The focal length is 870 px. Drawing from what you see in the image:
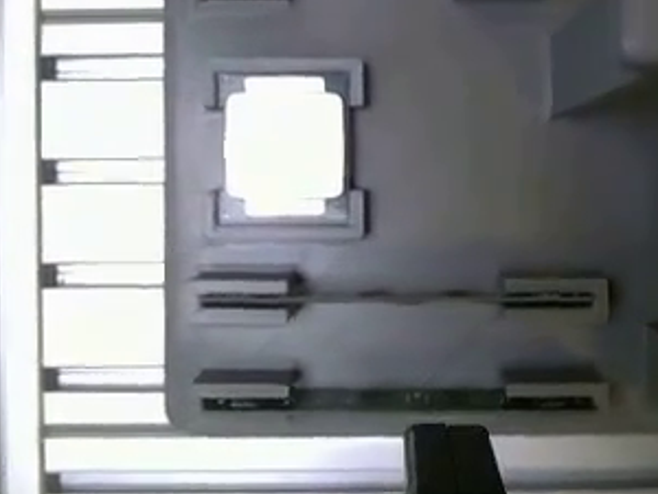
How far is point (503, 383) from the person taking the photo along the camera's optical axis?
31.8 centimetres

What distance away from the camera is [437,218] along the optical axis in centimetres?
31.7

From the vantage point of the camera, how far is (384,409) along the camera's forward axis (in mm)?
323

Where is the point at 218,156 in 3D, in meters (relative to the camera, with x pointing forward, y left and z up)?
(0.322, 0.041, 0.034)

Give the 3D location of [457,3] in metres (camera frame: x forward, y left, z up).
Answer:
(0.311, -0.047, 0.090)

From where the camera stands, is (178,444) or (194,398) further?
(178,444)

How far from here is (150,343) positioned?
337 millimetres

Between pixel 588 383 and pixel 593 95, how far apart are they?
10.7 centimetres

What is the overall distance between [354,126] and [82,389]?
146 millimetres

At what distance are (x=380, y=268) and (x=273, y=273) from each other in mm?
39

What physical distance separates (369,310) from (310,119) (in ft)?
0.24

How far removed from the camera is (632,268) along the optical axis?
31.2 centimetres

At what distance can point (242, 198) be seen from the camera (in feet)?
1.02

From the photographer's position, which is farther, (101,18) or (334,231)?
(101,18)

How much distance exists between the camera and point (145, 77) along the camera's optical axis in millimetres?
331

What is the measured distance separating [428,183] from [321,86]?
53 millimetres

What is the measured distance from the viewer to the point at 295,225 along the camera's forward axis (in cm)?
31.2

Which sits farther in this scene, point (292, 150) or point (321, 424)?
point (321, 424)

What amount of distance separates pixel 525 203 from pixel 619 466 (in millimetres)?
107

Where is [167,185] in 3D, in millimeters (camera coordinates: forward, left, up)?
(326, 60, 23)

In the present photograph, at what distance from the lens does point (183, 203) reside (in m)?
0.33
